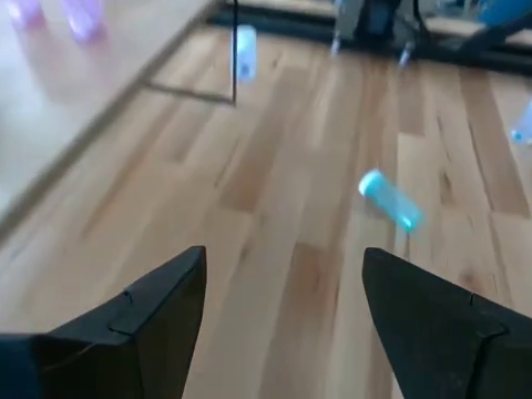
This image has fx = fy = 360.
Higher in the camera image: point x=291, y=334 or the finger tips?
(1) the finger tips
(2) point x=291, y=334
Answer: (1)
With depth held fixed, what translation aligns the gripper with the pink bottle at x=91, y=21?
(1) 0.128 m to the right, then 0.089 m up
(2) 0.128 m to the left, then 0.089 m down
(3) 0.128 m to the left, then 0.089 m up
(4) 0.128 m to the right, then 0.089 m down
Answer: (3)
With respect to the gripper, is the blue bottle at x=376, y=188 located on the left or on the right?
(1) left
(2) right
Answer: (2)
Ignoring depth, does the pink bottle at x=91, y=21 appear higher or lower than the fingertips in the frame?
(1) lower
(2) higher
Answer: (2)
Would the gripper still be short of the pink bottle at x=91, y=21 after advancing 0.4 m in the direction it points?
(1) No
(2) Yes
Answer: (1)
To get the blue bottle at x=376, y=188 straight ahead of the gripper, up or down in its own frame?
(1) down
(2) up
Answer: (1)
